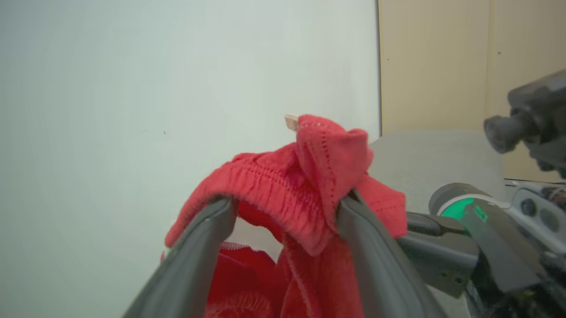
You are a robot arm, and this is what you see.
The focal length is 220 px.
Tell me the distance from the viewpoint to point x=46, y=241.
Somewhere near 30 cm.
